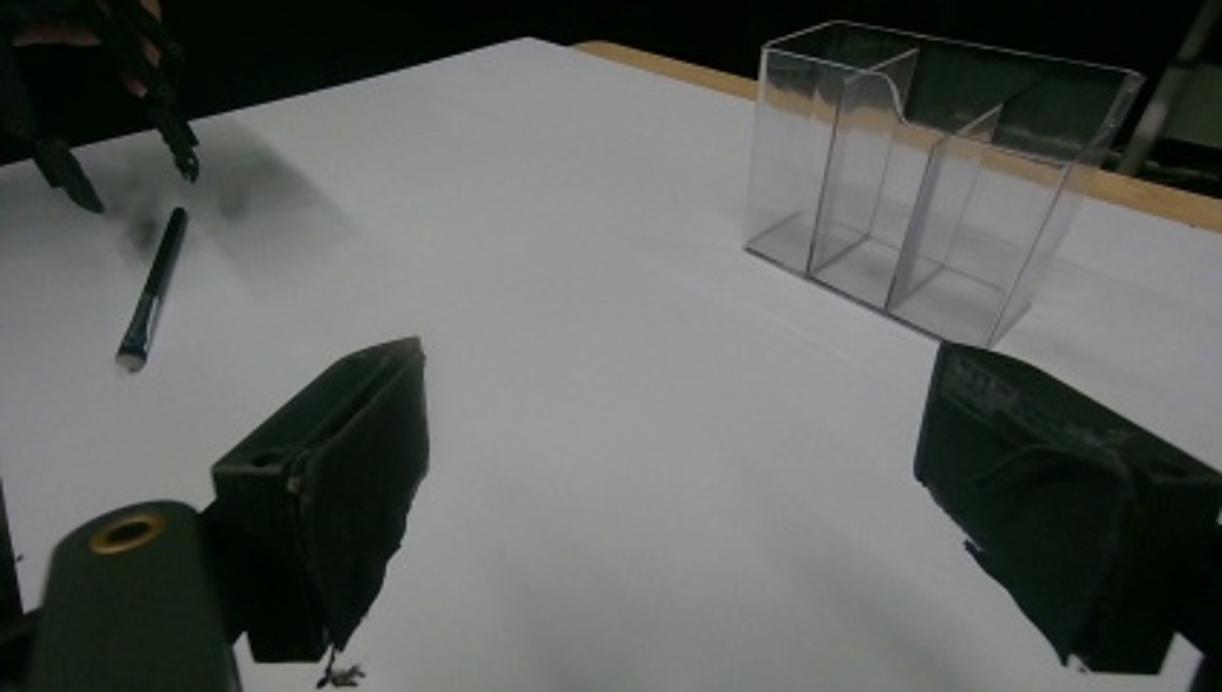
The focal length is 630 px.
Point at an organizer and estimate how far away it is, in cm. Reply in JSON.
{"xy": [932, 139], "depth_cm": 23.6}
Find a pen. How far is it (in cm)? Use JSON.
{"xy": [136, 338], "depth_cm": 28.1}
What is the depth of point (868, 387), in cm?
25.0
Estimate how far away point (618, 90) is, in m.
0.538
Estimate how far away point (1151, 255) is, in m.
0.313
